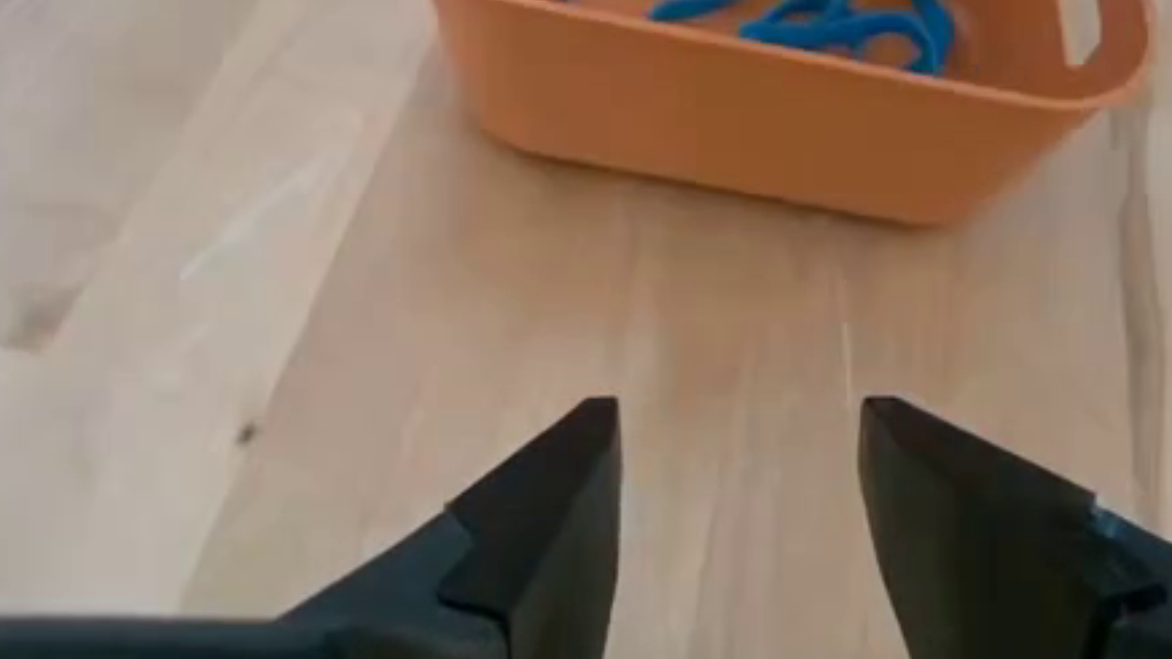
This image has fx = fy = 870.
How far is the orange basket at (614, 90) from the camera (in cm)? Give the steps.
True span ~ 14.6 cm
Opposite edges: (436, 14), (1146, 14)
Span in pixels = 1146 - 436 = 710 px
Distance from the camera = focal length * true span / span in pixels = 870 * 14.6 / 710 = 17.9 cm
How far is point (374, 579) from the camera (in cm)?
6.2
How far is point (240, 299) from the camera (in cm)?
18.5
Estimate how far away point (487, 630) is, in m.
0.056
